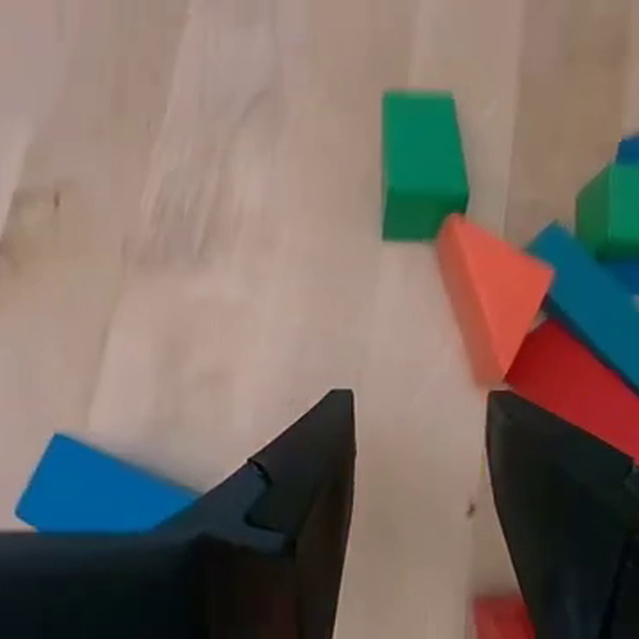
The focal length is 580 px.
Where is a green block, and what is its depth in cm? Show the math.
Location: (423, 151)
Edge pixels: (384, 165), (464, 165)
Apparent size = 464 − 384 = 80 px
Real size ≈ 2.9 cm
Distance = focal length × real size ÷ apparent size = 580 × 2.9 ÷ 80 = 21.0 cm
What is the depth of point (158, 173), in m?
0.220
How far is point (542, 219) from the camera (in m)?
0.229
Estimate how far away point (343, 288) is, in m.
0.216
